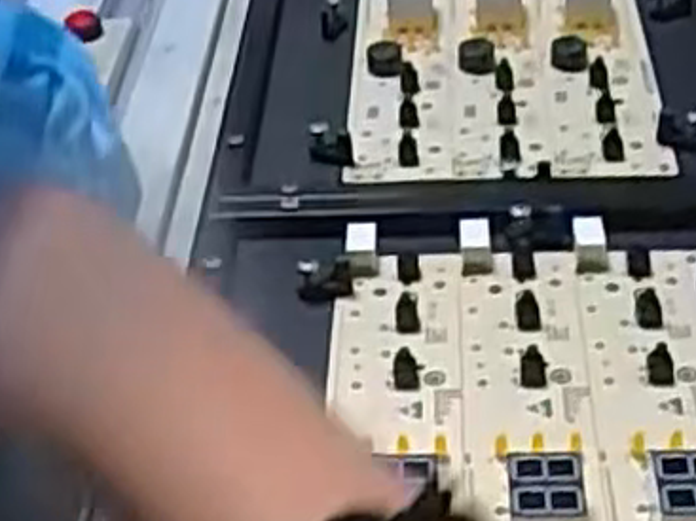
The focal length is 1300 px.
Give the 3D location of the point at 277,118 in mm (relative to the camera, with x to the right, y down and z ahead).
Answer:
(-28, -58, 531)

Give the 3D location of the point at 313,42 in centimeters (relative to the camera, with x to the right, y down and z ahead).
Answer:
(-1.5, -10.0, 59.5)

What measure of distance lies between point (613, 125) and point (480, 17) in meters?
0.102

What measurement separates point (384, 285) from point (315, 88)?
0.426ft

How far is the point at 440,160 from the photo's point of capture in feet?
1.714

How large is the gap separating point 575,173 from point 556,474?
0.592 ft

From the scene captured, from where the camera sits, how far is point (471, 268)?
0.463m

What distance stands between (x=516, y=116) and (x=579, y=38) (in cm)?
6.6

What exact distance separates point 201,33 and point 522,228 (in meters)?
0.220

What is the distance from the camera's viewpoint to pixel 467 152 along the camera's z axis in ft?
1.716

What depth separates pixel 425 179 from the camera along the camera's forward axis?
519 mm

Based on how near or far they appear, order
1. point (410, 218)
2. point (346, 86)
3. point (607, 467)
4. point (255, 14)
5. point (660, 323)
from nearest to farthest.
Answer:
point (607, 467) → point (660, 323) → point (410, 218) → point (346, 86) → point (255, 14)

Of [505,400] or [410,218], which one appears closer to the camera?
[505,400]

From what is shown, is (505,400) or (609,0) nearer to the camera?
(505,400)

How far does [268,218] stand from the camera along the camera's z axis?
0.485 meters

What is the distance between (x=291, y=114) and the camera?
53.4 cm

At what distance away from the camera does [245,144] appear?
0.527 metres

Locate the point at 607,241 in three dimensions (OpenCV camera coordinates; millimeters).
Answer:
(94, -7, 467)

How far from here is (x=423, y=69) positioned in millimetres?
579

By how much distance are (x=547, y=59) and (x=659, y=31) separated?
0.198ft

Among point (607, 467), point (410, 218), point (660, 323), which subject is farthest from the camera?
point (410, 218)

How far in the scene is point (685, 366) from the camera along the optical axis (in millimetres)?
416
